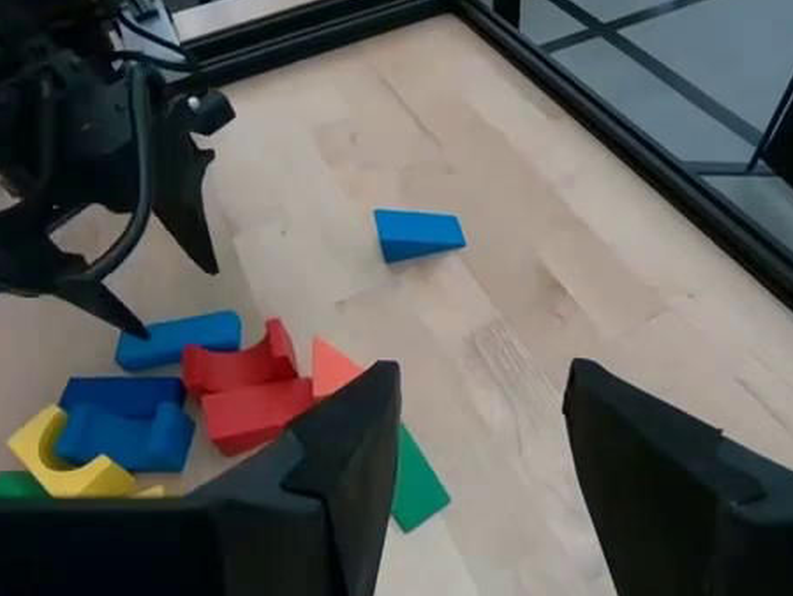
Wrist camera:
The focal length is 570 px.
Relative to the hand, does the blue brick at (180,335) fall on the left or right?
left
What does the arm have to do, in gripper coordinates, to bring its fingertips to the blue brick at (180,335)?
172 mm left, 100 mm down, 225 mm forward
